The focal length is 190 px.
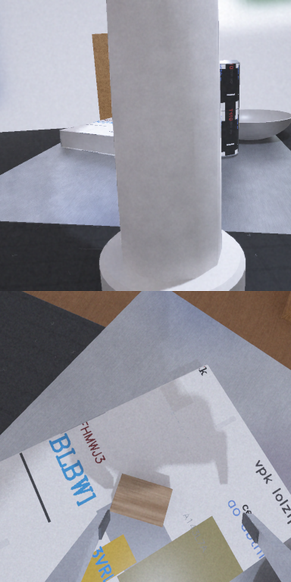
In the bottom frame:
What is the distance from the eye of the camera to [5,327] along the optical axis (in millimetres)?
218

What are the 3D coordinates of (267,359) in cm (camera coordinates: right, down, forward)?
(14.3, -9.0, 21.1)

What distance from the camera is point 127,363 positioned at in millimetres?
209

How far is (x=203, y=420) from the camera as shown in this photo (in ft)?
0.532

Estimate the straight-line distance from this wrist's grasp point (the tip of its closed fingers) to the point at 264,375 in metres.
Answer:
0.190

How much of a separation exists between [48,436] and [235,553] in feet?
0.633

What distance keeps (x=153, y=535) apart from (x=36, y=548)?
0.084 metres

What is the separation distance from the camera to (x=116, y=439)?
159 millimetres

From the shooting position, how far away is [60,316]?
22.2 centimetres

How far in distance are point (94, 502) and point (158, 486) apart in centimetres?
5.1

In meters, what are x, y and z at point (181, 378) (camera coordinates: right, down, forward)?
(0.033, -0.053, 0.171)

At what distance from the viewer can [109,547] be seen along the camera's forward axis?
142 mm

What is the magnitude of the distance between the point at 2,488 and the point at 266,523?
0.675 ft

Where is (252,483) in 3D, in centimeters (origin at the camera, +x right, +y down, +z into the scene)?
(8.9, 3.9, 15.1)

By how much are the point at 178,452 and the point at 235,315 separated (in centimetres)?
134.0

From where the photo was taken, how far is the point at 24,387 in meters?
0.203

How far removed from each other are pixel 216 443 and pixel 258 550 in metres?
0.089

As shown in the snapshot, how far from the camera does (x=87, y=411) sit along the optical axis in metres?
0.197

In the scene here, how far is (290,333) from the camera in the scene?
1.100 meters
